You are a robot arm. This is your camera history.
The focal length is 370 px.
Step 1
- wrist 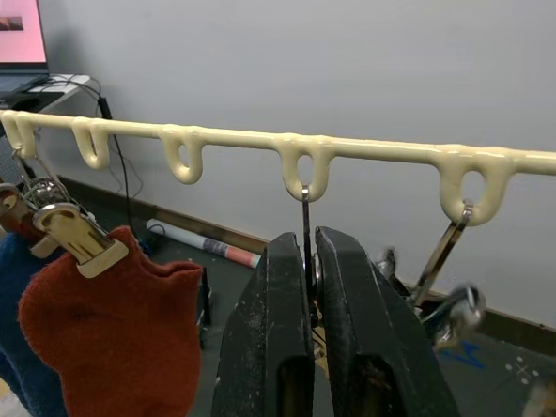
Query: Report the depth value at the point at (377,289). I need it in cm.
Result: 7.3
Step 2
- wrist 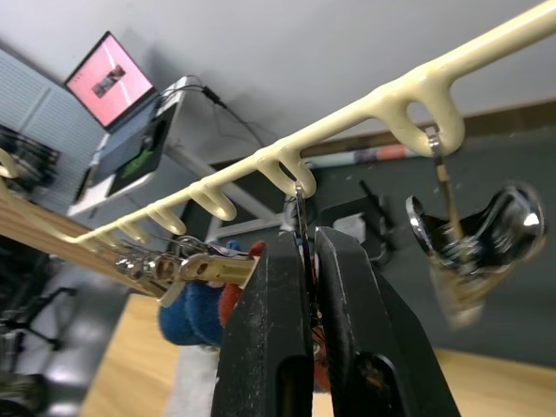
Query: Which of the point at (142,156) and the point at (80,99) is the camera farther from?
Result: point at (80,99)
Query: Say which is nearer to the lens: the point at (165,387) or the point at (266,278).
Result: point at (266,278)
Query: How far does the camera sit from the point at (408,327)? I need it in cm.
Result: 6.5
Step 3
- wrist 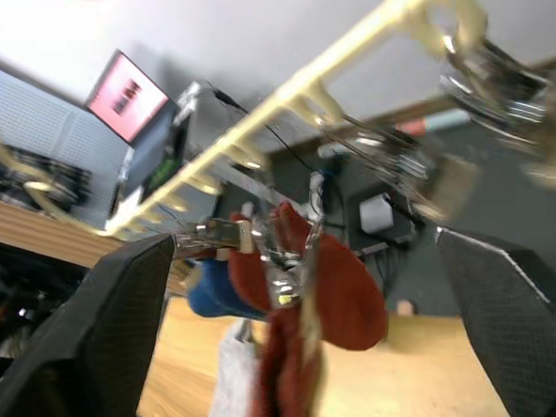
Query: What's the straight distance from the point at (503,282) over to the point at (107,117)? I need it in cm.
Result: 154.0
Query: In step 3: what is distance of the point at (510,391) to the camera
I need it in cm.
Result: 7.3
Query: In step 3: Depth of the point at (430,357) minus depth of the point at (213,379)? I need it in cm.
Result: -19.1
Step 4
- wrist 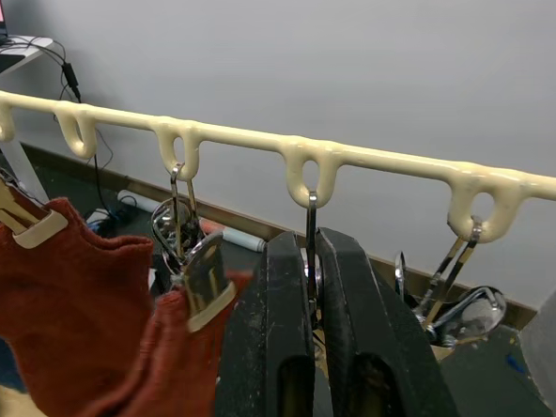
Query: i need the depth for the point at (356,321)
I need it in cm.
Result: 6.5
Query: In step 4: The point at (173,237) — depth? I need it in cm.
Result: 13.6
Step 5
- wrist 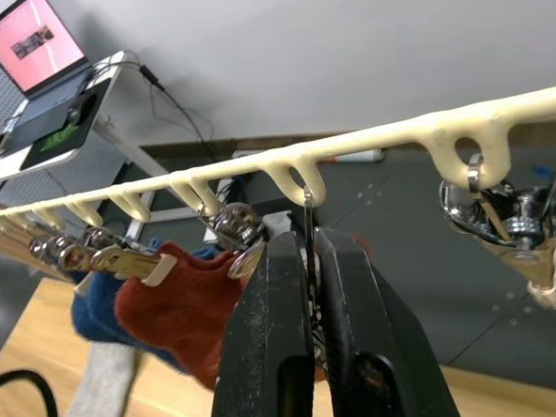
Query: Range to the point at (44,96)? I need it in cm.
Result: 120.2
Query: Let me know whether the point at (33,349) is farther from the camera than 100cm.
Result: no
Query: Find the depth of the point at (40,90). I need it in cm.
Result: 121.8
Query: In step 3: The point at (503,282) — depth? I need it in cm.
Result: 7.6
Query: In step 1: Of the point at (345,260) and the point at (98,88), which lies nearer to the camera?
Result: point at (345,260)
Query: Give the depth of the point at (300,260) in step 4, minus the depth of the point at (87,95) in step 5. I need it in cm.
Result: -92.5
